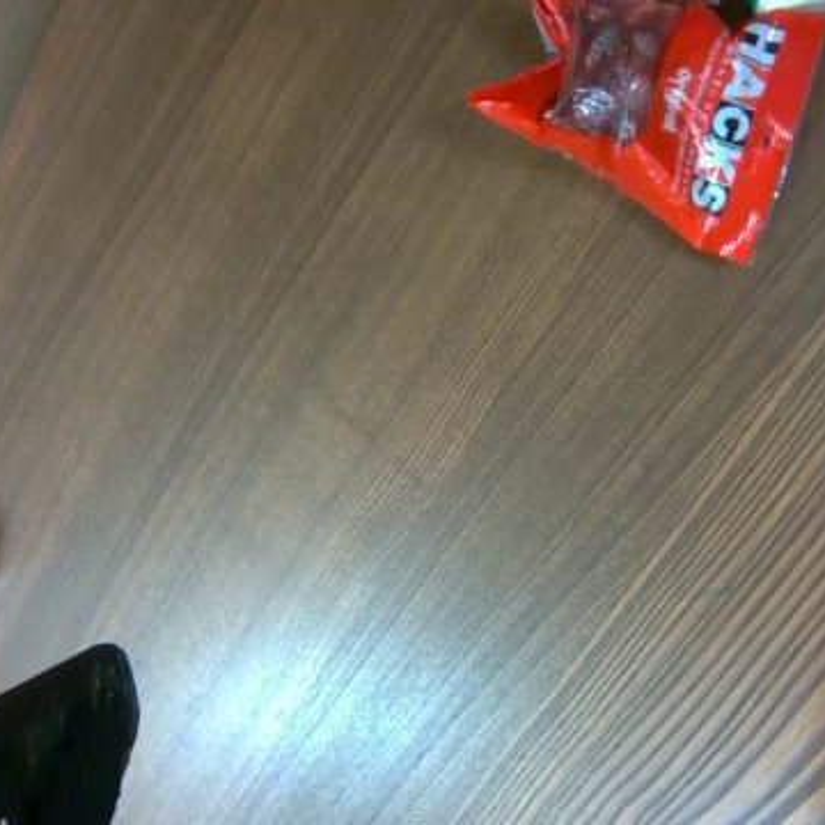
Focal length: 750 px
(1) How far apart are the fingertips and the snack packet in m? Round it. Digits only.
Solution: 0.33
